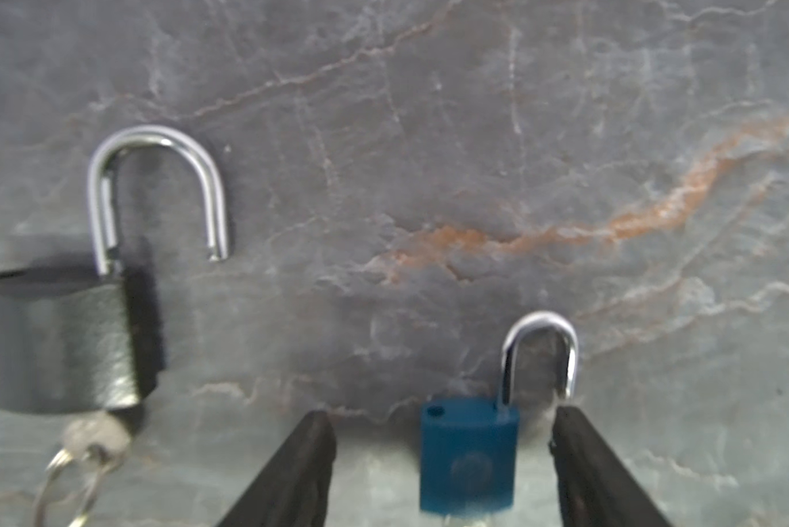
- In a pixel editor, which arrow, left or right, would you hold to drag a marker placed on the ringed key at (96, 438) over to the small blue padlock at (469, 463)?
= right
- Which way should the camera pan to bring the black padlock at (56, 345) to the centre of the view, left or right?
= left
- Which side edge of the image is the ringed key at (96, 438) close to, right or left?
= left
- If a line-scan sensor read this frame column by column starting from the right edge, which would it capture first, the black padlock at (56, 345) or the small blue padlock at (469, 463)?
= the small blue padlock
